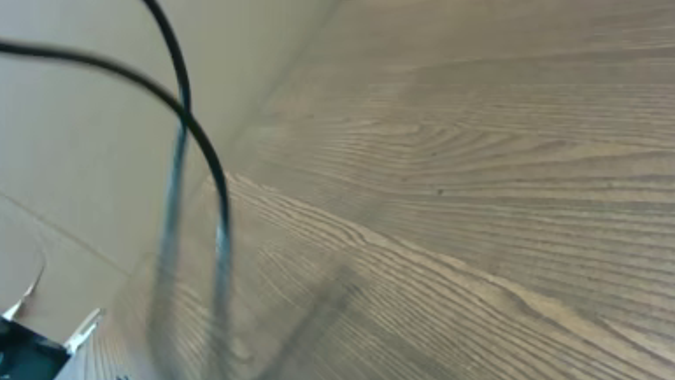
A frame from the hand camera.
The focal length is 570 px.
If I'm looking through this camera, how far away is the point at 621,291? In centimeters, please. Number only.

31.6

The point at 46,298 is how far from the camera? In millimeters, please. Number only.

906

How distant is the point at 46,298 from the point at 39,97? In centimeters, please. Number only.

31.1

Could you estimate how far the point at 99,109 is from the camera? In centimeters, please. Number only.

91.0

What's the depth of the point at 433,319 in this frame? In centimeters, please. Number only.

40.7

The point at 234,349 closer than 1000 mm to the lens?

yes

